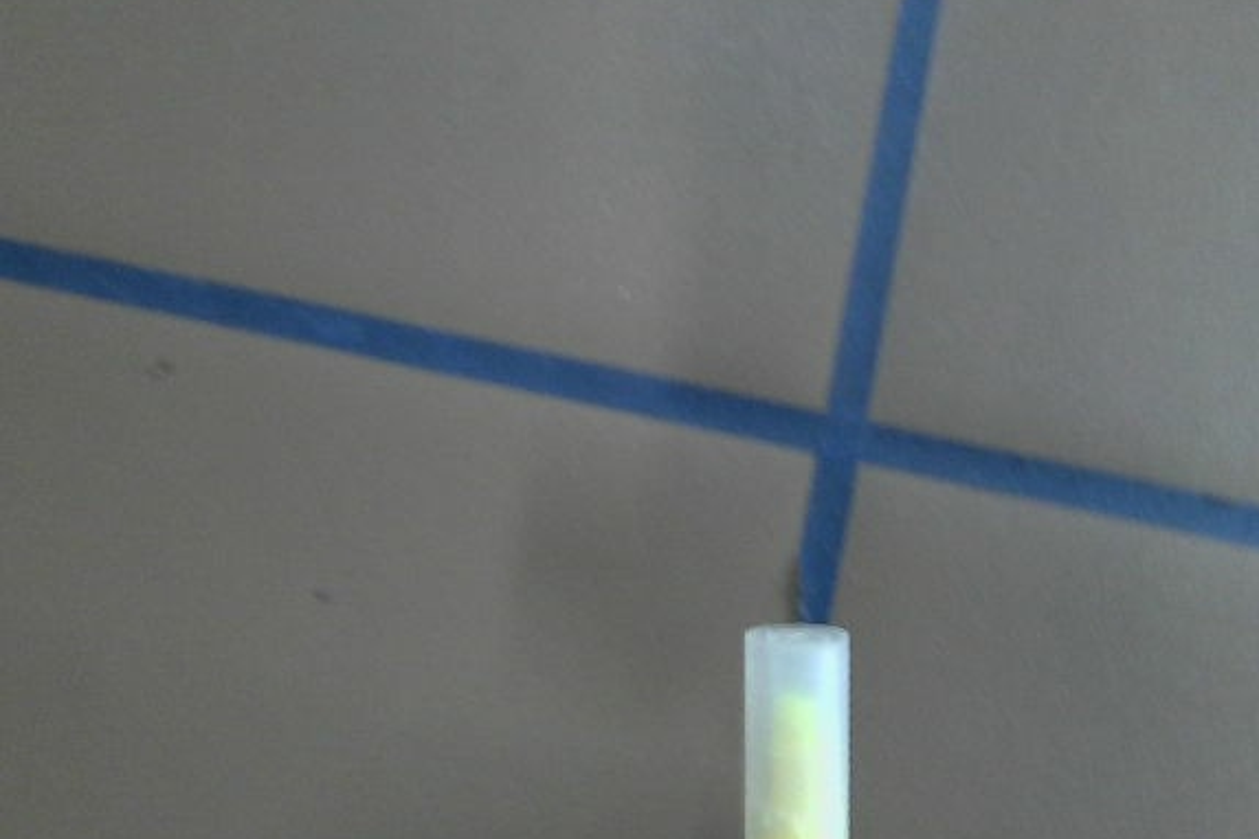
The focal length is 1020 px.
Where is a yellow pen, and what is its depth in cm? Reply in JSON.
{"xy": [798, 662], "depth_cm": 14.2}
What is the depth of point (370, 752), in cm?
22.8
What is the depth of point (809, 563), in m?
0.236
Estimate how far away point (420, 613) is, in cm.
23.3
